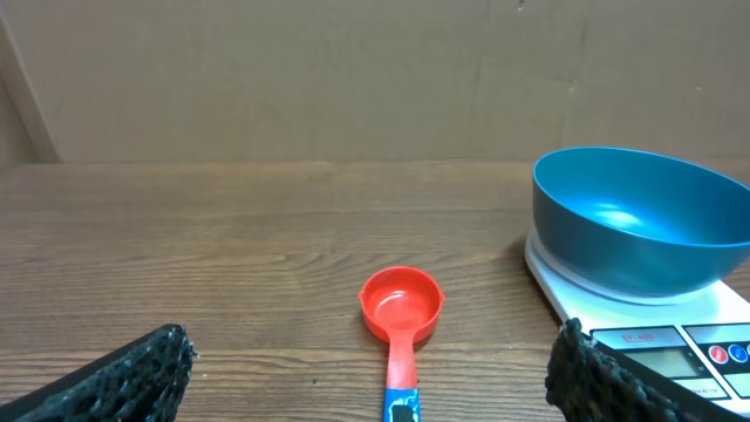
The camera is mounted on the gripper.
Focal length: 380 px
The light-blue bowl near (641, 216), left or right of the fingertips, and how much? Reply in plain English.
Laterally, the light-blue bowl near (641, 216) lies away from the gripper tips by 10.3 inches to the right.
How big is the sideways gap from the hand to the scale near (683, 333), and which way? Reply in plain English.
The lateral shift required before the jaws line up with the scale near (683, 333) is 9.1 inches to the right.
does the gripper need to shift right to line up with the scoop near (402, 298)
True or false?
True
how far is the scale near (683, 333) in front of gripper along the direction its pointing
Reply in plain English.
Measured along the approach axis, the fingertips are short of the scale near (683, 333) by 5.6 inches.
